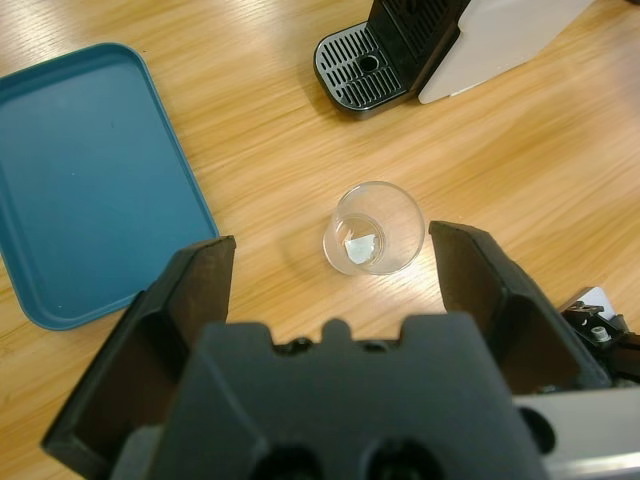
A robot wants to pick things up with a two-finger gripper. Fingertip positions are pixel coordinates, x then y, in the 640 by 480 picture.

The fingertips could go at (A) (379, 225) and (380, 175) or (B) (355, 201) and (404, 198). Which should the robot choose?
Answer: A

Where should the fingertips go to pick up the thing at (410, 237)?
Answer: [[378, 225], [398, 182]]

